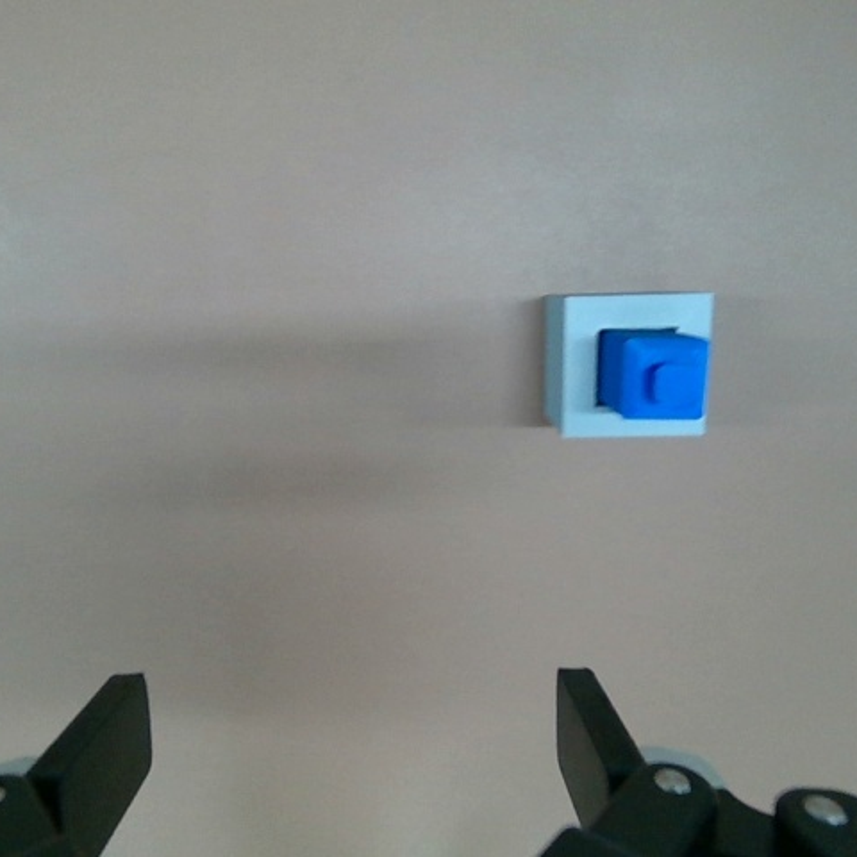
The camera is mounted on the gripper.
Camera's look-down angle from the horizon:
78°
